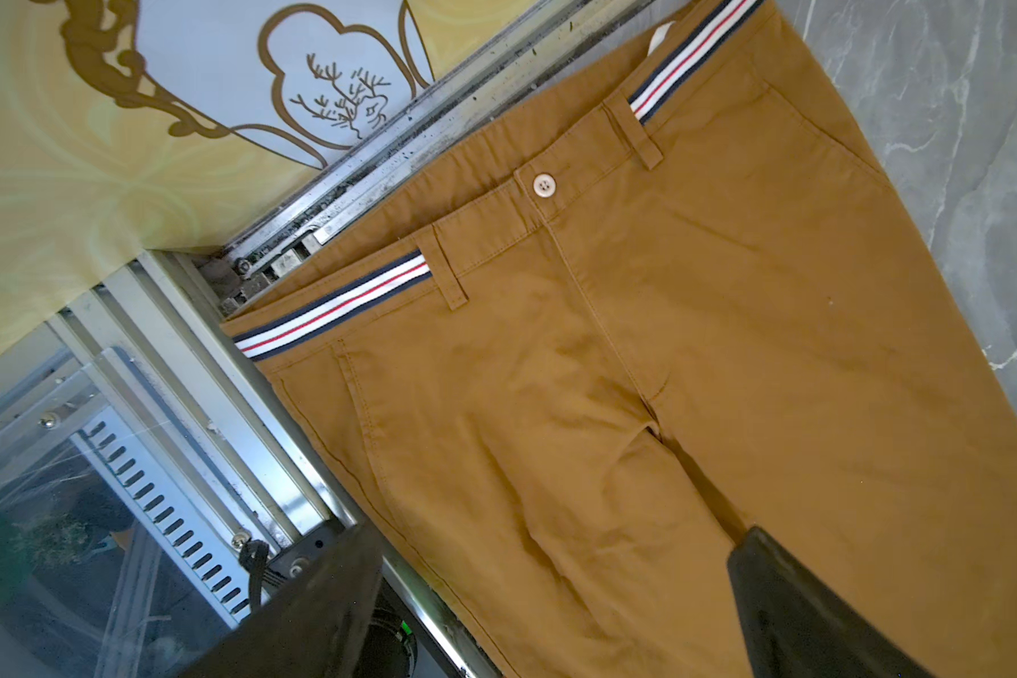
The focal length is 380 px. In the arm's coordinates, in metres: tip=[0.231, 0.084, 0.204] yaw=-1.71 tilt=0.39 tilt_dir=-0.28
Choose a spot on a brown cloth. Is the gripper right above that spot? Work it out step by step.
Brown cloth: at (632, 342)
Where the gripper would land: (534, 380)
Offset right in the image ≈ 0.073 m
Offset up in the image ≈ 0.026 m
Image right, in the arm's axes = (cos(yaw), sin(yaw)) = (cos(-1.71), sin(-1.71)) = (-0.139, -0.990)
Image up, in the arm's axes = (-sin(yaw), cos(yaw)) = (0.990, -0.139)
Move = offset right × image right + offset up × image up = 0.073 × (-0.139, -0.990) + 0.026 × (0.990, -0.139) = (0.016, -0.076) m
New position = tip + move = (0.231, 0.084) + (0.016, -0.076) = (0.247, 0.008) m
Length of the move = √(0.016² + (-0.076)²) = 0.078 m
Lined up (within 0.02 m)? 0.078 ≥ 0.02, so no
